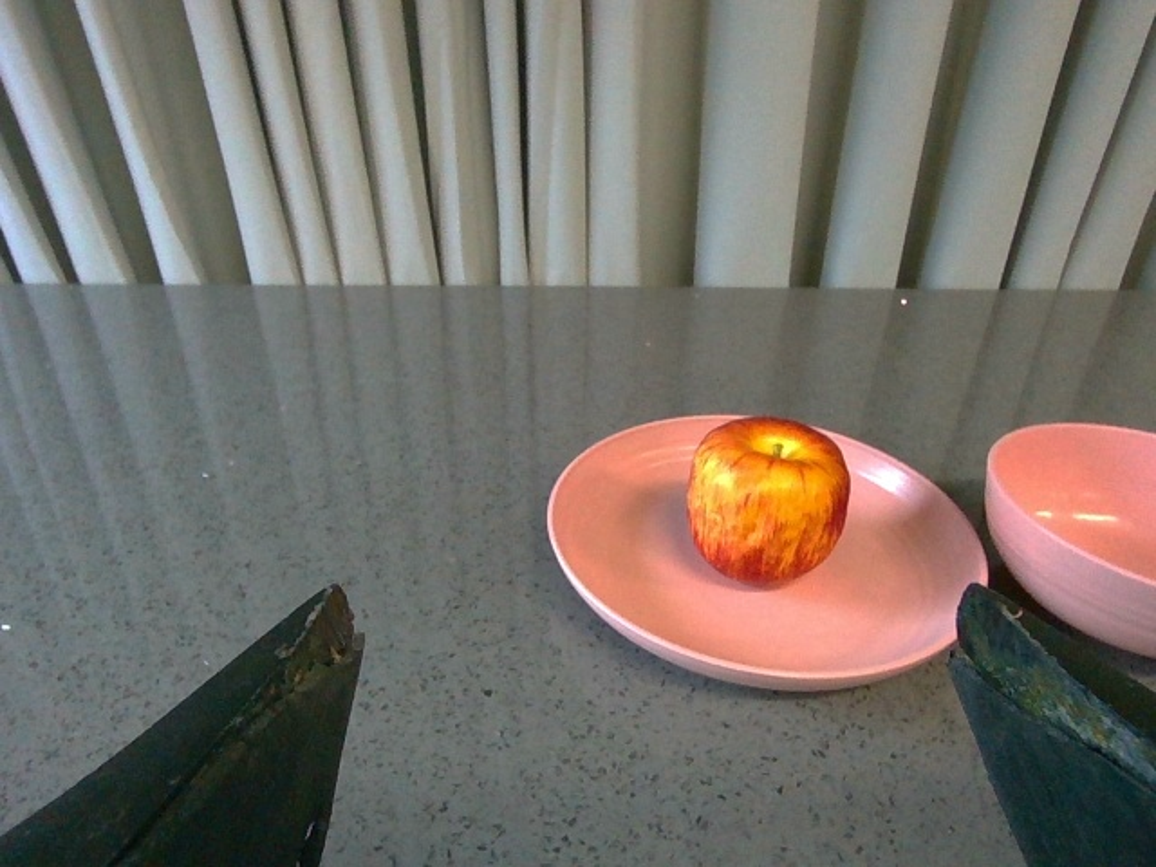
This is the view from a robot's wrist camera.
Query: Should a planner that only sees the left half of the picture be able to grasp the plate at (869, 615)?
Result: no
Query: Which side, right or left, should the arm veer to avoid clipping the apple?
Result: left
